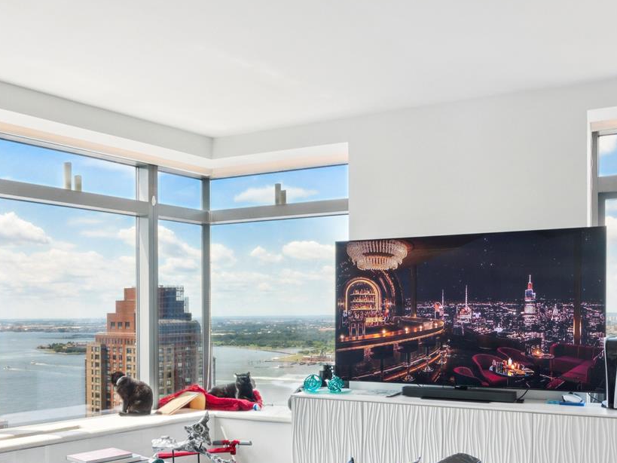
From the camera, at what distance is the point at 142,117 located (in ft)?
17.0

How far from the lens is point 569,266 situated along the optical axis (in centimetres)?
424

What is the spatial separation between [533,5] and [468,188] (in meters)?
1.57

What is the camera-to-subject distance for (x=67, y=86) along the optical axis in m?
4.44

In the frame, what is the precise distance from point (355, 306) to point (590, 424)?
171 centimetres

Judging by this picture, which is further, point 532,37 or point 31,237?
point 31,237

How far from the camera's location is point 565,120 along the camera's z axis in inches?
179

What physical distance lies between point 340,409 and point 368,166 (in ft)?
5.76

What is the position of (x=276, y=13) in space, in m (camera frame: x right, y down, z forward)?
(-0.16, -1.01, 3.45)

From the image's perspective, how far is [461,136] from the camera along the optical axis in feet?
15.9

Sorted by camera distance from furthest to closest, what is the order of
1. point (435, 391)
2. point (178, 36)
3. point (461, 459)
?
point (435, 391) → point (178, 36) → point (461, 459)

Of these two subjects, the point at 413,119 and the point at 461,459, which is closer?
the point at 461,459

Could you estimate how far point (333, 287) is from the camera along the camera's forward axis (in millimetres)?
5450

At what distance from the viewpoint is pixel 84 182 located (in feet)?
17.3

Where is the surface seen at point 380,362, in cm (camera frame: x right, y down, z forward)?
(50, 91, 478)

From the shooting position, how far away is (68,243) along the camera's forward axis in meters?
5.12

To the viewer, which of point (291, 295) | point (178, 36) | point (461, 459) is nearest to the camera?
point (461, 459)

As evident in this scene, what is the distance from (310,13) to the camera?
11.4ft

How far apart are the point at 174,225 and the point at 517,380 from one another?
3.06 metres

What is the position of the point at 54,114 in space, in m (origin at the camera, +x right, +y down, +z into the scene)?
(-1.66, -0.74, 4.63)

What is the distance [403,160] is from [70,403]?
2992 mm

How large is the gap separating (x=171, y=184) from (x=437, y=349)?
2.67 meters
